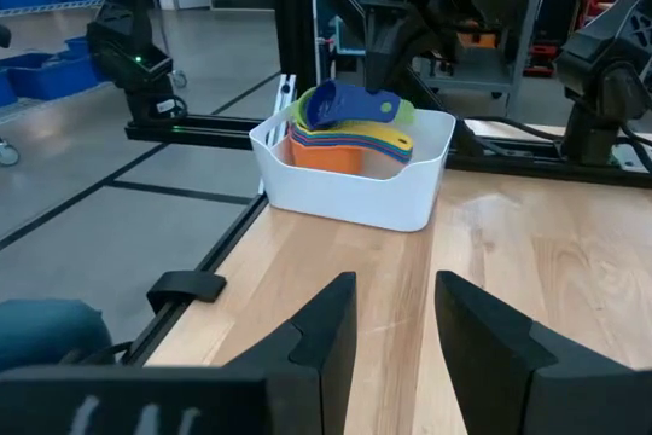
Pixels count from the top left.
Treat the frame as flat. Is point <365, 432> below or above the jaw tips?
below
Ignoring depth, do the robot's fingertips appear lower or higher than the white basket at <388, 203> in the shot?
lower
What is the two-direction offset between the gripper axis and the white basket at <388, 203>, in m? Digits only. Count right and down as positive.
0.02, 0.06
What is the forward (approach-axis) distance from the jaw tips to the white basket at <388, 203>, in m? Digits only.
0.26
